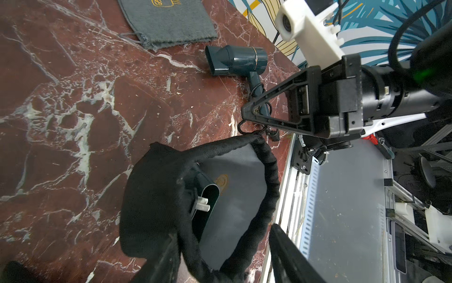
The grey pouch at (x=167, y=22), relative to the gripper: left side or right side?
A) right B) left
B

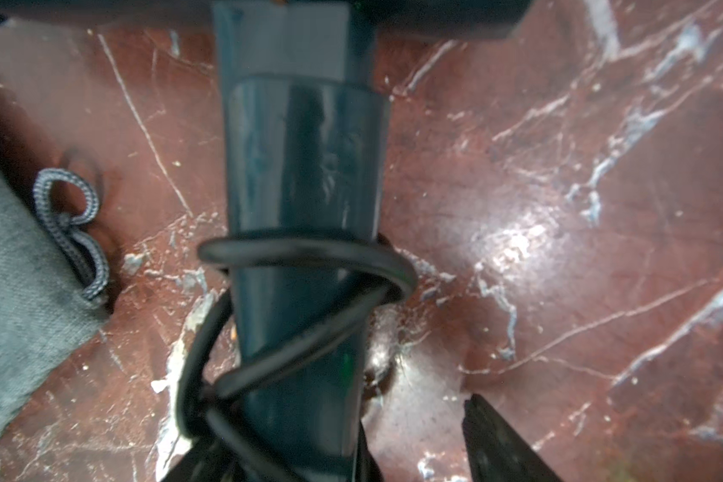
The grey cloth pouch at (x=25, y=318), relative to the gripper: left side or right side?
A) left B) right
A

